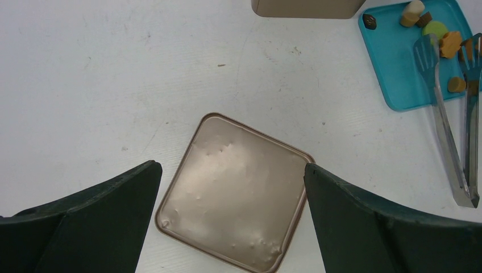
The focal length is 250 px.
For alignment with the blue tray at (390, 40), would you move the gripper left or right?

right

how far do I still have to push forward to be even with the blue tray at (390, 40)

31.8 cm

